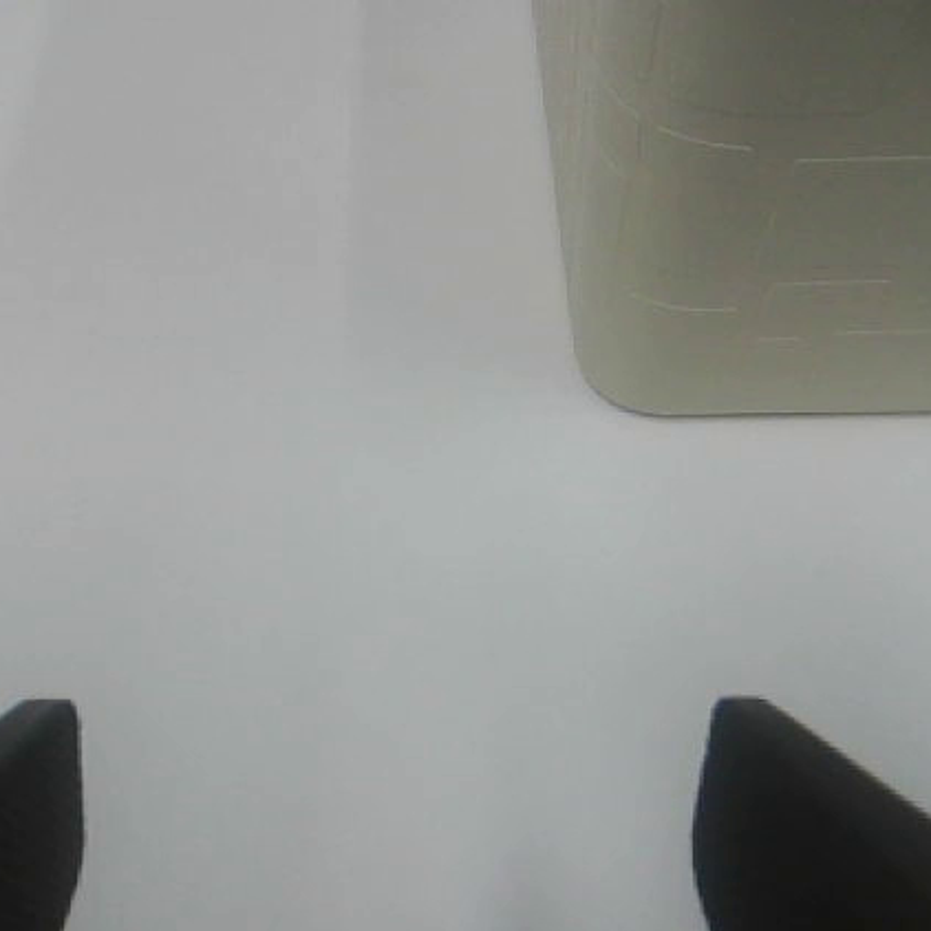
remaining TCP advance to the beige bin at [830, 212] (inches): 8.7
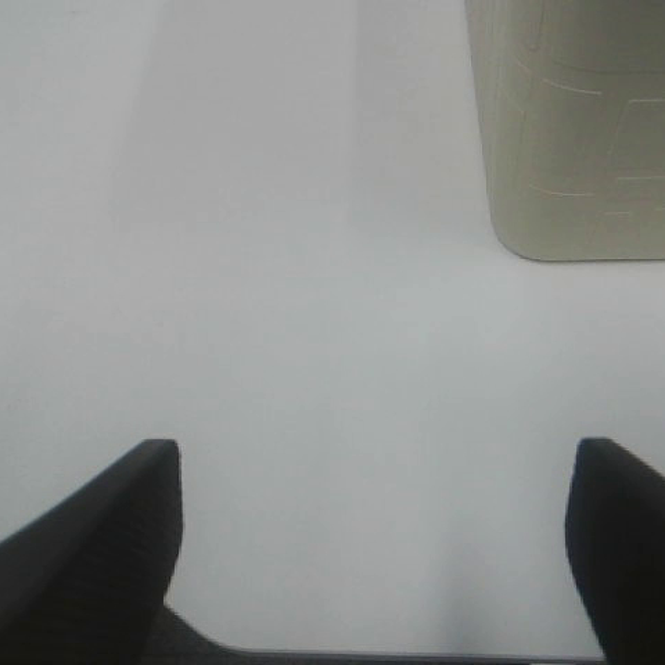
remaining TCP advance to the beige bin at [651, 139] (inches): 8.7
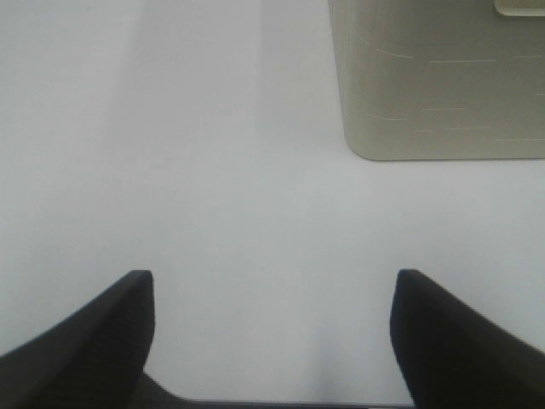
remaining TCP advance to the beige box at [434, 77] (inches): 8.5
